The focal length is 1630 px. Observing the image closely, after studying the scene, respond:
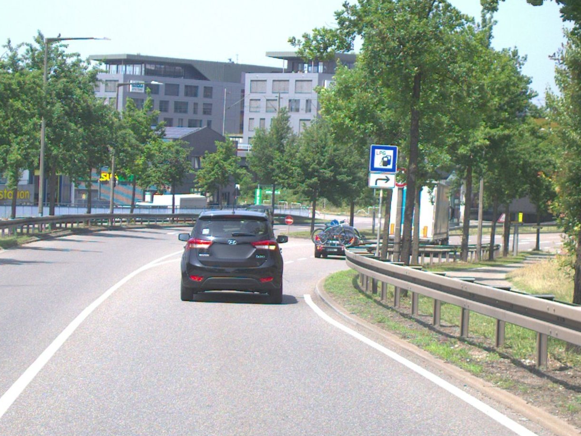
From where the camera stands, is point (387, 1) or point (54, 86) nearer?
point (387, 1)

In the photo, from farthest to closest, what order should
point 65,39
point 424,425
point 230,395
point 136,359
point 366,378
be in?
point 65,39 > point 136,359 > point 366,378 > point 230,395 > point 424,425

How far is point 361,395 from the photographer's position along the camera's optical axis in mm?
13921

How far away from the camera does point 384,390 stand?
46.8ft

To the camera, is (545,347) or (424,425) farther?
(545,347)

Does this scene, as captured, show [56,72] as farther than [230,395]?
Yes

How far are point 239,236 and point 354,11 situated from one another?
15.6 feet

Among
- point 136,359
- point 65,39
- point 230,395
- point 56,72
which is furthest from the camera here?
point 65,39

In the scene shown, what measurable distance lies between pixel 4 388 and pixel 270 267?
13544mm

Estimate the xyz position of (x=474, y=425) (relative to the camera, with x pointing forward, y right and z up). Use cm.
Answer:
(1193, 134, -150)

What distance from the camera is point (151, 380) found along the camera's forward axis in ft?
48.0

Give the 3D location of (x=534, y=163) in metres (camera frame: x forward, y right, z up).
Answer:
(76.16, 11.30, 2.52)

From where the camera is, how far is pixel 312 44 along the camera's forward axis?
1088 inches

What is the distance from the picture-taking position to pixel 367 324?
22734mm

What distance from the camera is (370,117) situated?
39993mm

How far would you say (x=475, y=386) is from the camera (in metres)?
14.8

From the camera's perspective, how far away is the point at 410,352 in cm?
1813

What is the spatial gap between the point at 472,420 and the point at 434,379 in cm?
288

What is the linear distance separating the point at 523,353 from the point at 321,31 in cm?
1165

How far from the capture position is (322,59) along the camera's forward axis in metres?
28.0

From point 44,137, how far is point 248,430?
54.2m

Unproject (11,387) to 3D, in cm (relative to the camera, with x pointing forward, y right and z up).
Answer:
(1382, -237, -143)

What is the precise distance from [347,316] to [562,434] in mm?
13167
